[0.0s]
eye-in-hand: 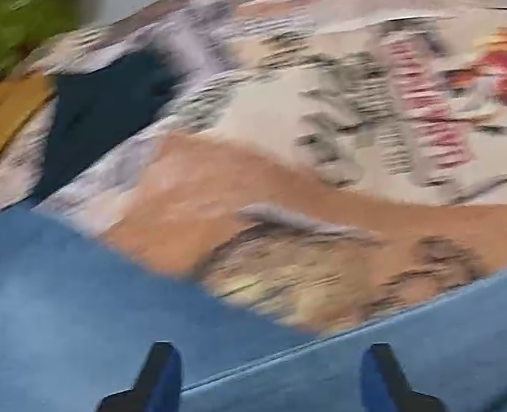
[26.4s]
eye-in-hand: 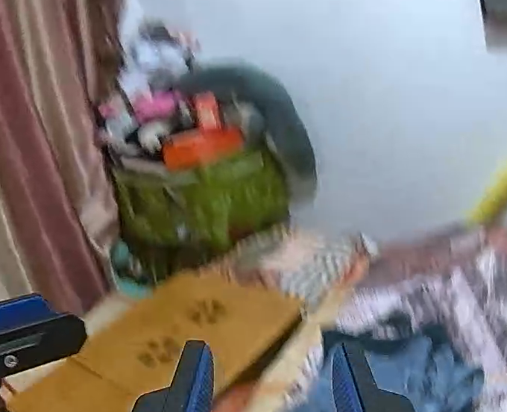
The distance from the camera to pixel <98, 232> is 70.1 in.
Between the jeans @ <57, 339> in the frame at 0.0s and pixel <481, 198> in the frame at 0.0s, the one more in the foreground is the jeans @ <57, 339> in the frame at 0.0s.
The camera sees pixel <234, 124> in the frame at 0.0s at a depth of 17.6 in.
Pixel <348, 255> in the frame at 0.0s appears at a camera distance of 14.4 in.
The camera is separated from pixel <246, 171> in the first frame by 16.3 in.
